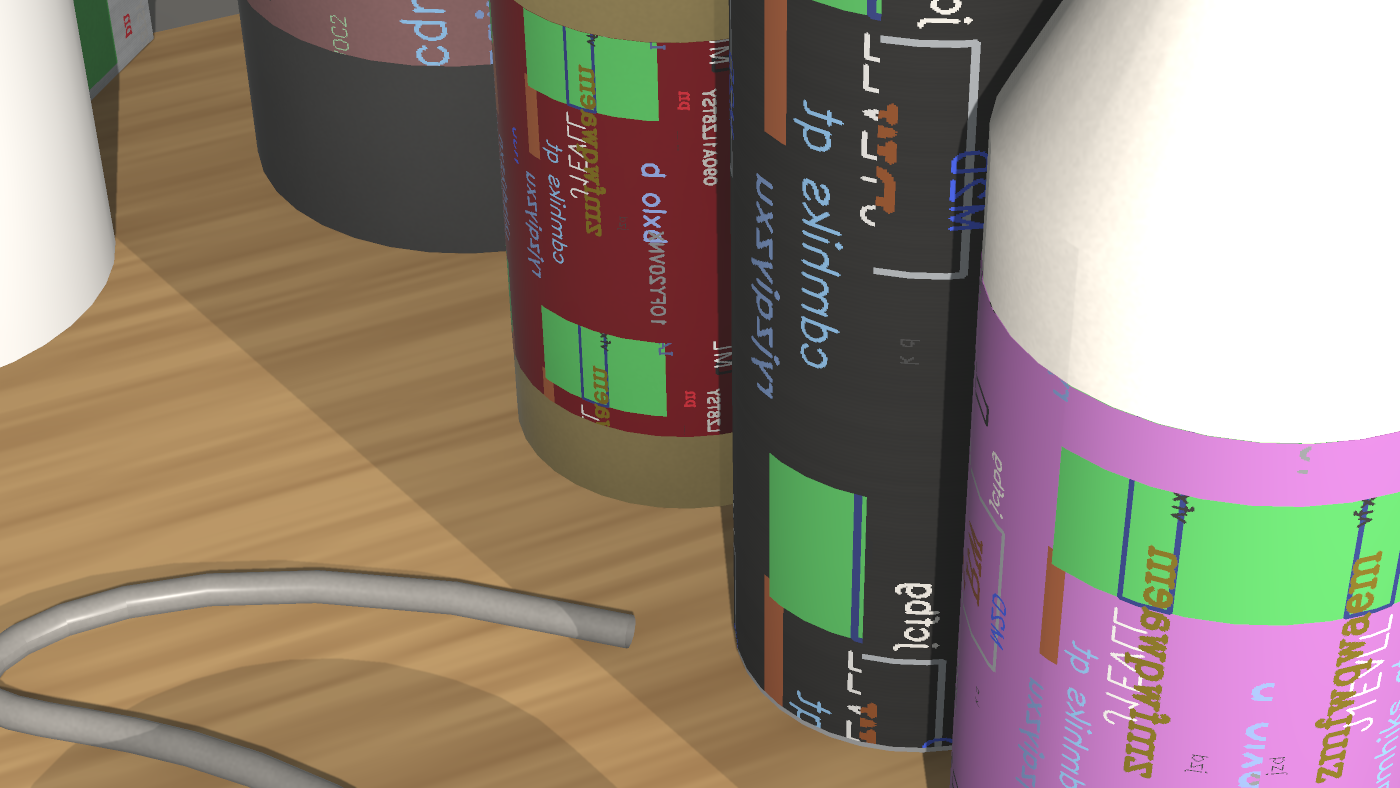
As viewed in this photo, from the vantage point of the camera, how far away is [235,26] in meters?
0.574

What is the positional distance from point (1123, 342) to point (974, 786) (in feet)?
0.273

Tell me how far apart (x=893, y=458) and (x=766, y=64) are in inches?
2.27

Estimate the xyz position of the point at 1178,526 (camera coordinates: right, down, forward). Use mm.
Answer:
(52, 14, 299)

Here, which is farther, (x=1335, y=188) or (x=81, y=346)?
(x=81, y=346)

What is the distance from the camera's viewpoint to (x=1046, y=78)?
294 mm

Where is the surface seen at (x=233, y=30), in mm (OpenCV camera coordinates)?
(-97, -76, 573)

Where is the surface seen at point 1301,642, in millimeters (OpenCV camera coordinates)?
(67, 28, 306)

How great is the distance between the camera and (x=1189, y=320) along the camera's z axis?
28.3cm

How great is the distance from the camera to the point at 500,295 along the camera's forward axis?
0.497 metres

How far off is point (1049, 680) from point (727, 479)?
0.425ft

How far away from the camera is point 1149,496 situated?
0.977 feet

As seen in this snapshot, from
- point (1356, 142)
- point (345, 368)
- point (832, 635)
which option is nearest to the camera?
point (1356, 142)

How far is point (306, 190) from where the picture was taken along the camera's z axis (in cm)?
51.3

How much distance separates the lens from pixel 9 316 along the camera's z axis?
0.478 metres

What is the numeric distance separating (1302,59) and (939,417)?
0.099m

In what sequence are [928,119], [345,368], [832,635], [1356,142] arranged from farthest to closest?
1. [345,368]
2. [832,635]
3. [928,119]
4. [1356,142]

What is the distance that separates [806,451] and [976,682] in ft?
0.151

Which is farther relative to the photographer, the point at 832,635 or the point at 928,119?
the point at 832,635

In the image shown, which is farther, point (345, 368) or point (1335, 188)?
point (345, 368)

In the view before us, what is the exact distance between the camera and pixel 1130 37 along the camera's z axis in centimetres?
28.2

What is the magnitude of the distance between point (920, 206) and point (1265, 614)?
70 mm

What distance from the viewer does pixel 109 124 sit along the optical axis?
1.786 ft
